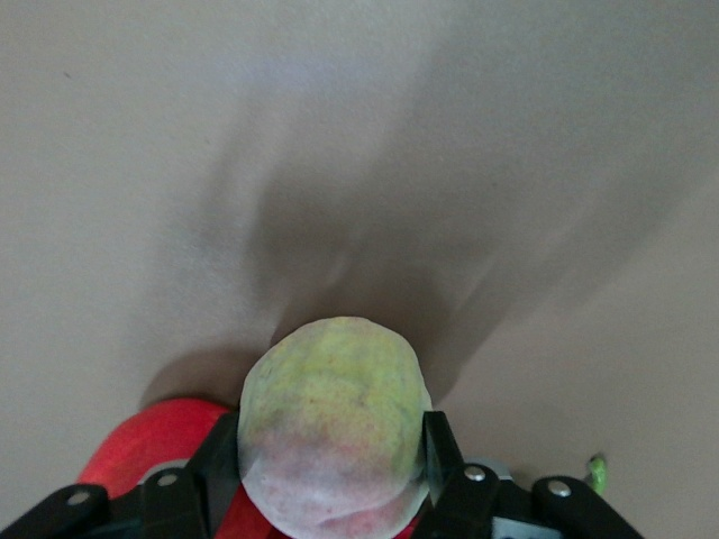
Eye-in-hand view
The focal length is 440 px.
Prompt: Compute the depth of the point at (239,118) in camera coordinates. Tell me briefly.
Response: Relative to the camera, the point at (239,118) sits at a depth of 14.6 cm.

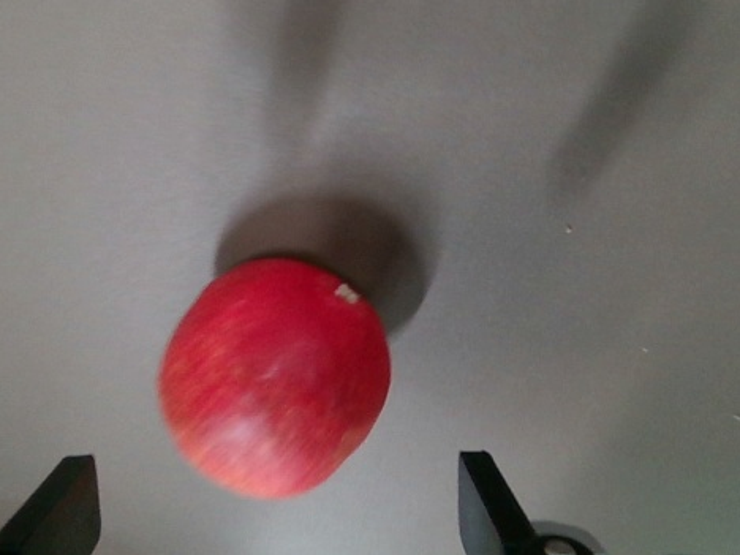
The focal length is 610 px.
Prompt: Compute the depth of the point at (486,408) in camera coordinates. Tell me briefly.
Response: Relative to the camera, the point at (486,408) sits at a depth of 25.7 cm.

